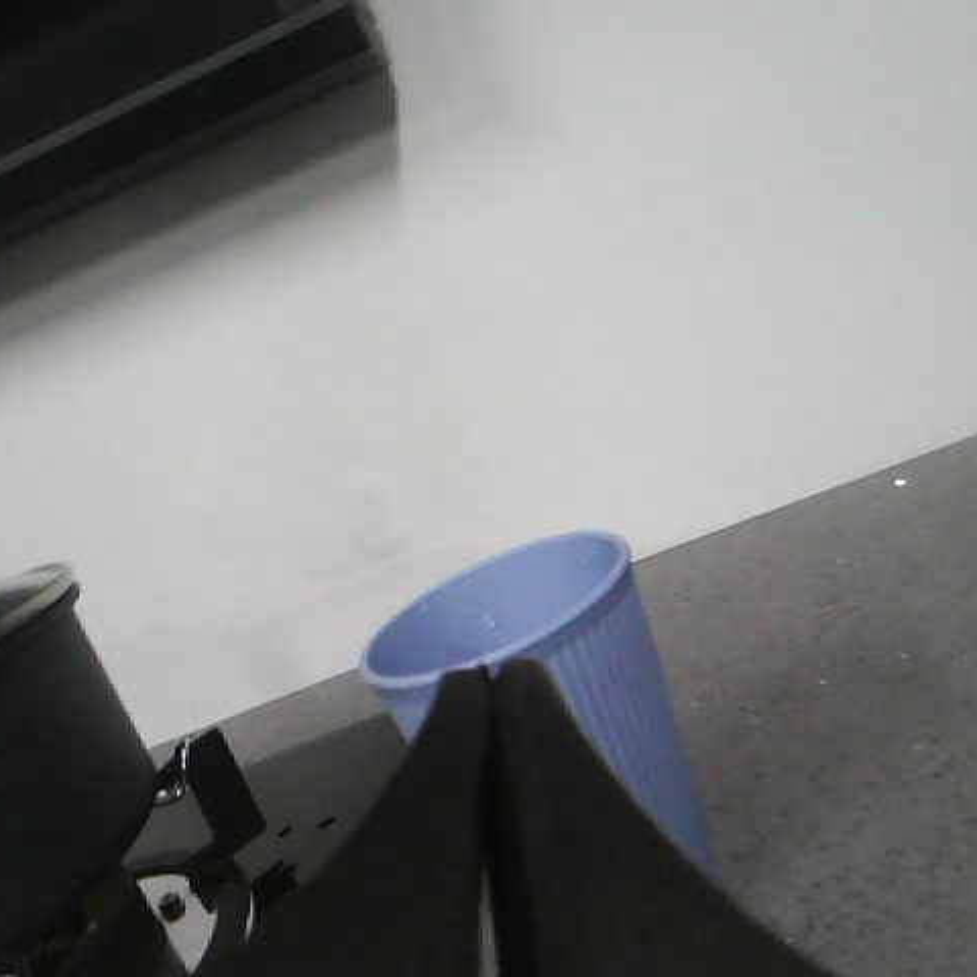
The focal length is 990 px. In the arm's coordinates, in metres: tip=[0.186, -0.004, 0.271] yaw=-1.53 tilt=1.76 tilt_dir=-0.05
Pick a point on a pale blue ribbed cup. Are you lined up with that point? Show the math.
Pale blue ribbed cup: at (497, 599)
Going straight down, the gripper lands: below the picture
Gap right in the picture ≈ -0.019 m
Gap up in the picture ≈ 0.201 m
Picture right, in the arm's axes = (cos(yaw), sin(yaw)) = (cos(-1.53), sin(-1.53)) = (0.041, -0.999)
Picture up, in the arm's axes = (-sin(yaw), cos(yaw)) = (0.999, 0.041)
Move = gap right × picture right + gap up × picture up = -0.019 × (0.041, -0.999) + 0.201 × (0.999, 0.041) = (0.200, 0.027) m
Goal = tip + move = (0.186, -0.004) + (0.200, 0.027) = (0.386, 0.023) m
Distance to move = √(0.200² + 0.027²) = 0.202 m
Lined up (within 0.02 m)? 0.202 ≥ 0.02, so no
